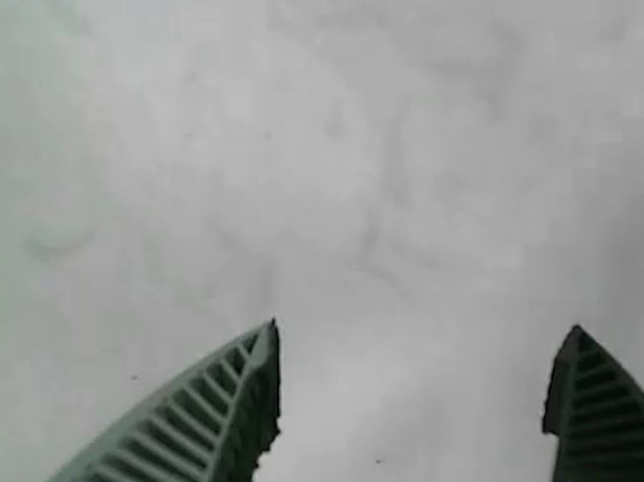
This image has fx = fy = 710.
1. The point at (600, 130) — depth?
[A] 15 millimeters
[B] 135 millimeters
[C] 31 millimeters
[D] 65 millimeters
[B] 135 millimeters
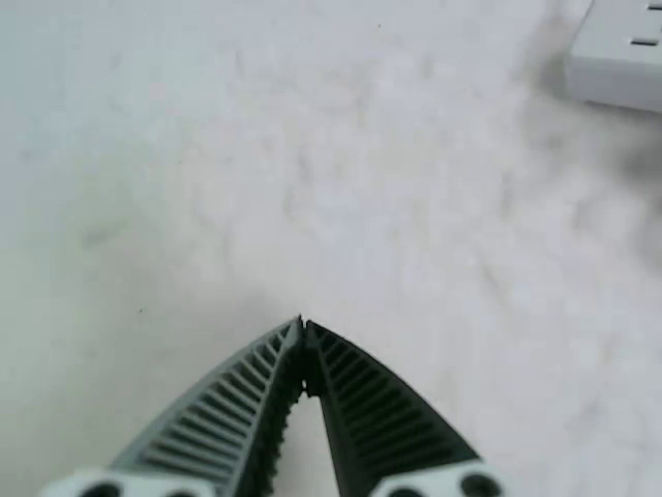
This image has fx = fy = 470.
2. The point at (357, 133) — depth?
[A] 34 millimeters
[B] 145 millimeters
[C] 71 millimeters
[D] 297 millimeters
[B] 145 millimeters
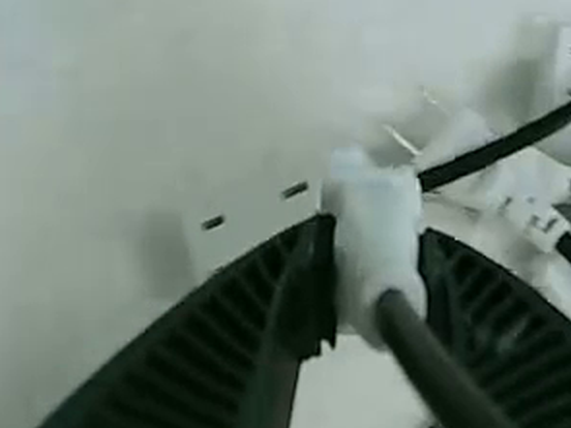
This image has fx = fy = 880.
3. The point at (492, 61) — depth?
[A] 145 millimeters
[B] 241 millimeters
[B] 241 millimeters
